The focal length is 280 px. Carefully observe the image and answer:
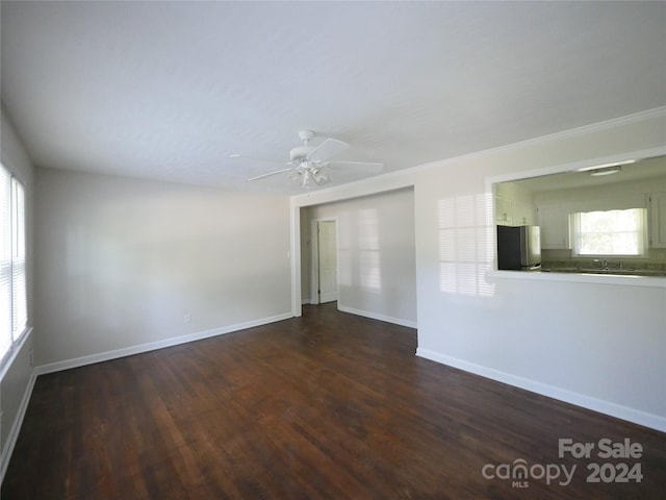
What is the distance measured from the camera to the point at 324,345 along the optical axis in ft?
13.5

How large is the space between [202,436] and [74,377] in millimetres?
2222

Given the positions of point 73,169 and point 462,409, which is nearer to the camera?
point 462,409

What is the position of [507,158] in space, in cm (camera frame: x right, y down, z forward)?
(177, -92, 285)

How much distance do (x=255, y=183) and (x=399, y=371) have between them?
334 cm

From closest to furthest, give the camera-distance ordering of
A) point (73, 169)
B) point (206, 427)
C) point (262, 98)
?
point (262, 98), point (206, 427), point (73, 169)

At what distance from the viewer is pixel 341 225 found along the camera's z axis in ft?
19.9

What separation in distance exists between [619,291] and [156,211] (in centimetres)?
534

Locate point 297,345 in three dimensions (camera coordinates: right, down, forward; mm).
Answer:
(-529, 1402, 4137)

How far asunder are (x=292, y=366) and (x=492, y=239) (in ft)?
8.89

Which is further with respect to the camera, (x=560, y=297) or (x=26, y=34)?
(x=560, y=297)

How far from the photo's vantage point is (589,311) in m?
2.48

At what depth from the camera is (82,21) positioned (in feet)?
3.93

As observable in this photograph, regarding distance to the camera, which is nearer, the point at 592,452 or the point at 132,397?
the point at 592,452

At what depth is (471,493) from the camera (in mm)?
1659

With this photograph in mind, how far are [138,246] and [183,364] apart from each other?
176 centimetres

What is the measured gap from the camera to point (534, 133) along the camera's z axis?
252 centimetres

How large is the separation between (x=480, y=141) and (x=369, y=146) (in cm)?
105

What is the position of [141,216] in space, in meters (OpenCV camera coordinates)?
(-2.72, -0.48, 3.98)

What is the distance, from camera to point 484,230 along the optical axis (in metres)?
3.05

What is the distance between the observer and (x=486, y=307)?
306 cm

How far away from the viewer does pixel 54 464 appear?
1940 mm

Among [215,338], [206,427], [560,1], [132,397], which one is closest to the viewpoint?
[560,1]
